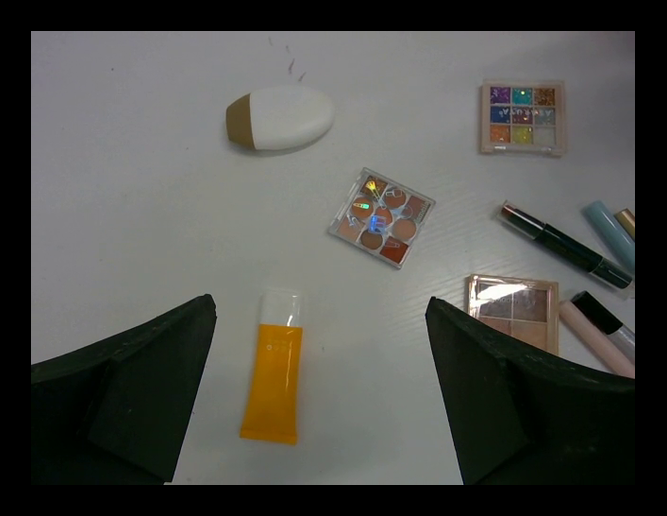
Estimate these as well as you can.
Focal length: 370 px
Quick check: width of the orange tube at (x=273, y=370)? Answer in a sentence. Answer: The true width of the orange tube at (x=273, y=370) is 3.6 cm.
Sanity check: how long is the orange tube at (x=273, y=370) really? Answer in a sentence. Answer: Based on the photo, the length of the orange tube at (x=273, y=370) is estimated at 11.9 cm.
